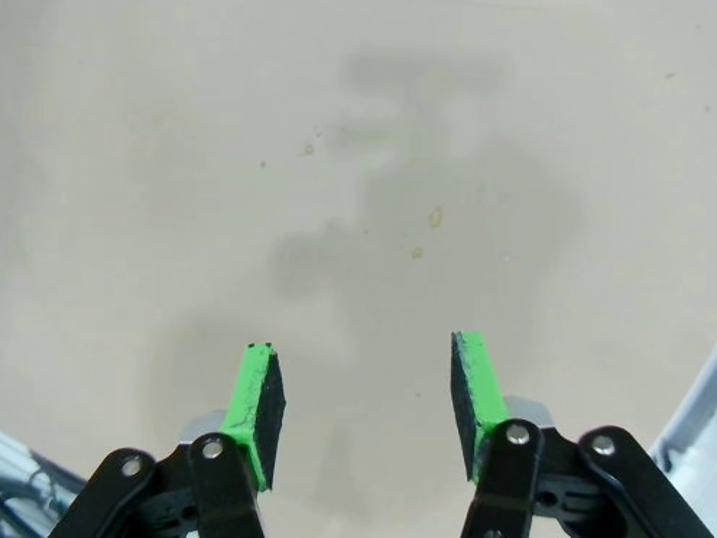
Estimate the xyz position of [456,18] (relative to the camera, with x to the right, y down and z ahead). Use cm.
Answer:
(5.2, -13.3, 25.3)

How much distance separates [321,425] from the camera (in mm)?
328

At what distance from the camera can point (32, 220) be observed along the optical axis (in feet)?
0.947

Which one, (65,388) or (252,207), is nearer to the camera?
(252,207)

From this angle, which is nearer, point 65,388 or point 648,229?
point 648,229

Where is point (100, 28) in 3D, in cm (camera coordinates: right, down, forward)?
(-14.9, -13.8, 25.4)

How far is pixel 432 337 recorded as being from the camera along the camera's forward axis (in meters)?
0.308

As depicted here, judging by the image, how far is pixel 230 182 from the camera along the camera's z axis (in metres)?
0.282

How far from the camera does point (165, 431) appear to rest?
0.332 m

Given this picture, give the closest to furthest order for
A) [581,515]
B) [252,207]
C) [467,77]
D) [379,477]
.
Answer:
[581,515] → [467,77] → [252,207] → [379,477]

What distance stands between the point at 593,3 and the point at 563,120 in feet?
0.236

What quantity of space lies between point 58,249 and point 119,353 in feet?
0.256

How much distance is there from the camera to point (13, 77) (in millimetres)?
261

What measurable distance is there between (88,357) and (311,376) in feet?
0.498

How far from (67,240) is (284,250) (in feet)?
0.459

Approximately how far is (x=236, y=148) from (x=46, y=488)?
1.695ft

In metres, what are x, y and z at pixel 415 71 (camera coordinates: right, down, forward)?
(0.030, -0.104, 0.263)

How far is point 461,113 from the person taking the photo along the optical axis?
0.883 ft

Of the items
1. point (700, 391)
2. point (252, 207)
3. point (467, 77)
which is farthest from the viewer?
point (700, 391)

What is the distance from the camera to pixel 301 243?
0.292 m

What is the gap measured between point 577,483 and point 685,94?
268 millimetres

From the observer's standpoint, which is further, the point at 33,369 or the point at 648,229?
the point at 33,369

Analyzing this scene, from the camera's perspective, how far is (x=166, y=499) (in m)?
0.099
